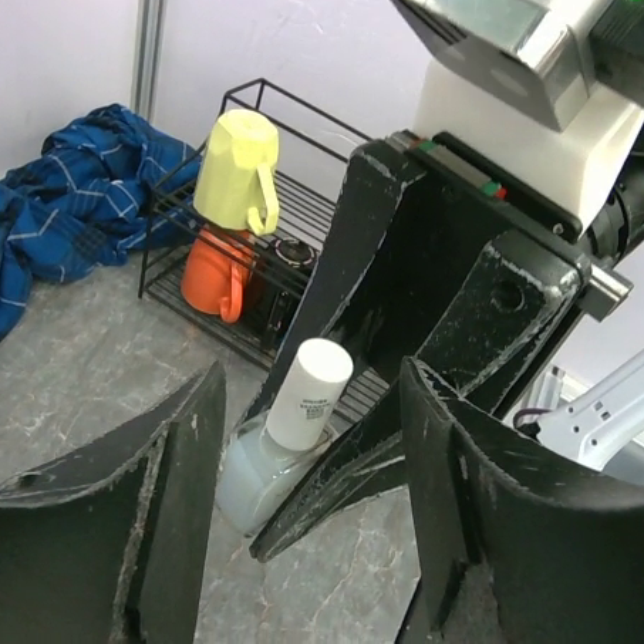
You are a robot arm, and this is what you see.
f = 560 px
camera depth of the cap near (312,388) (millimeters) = 147
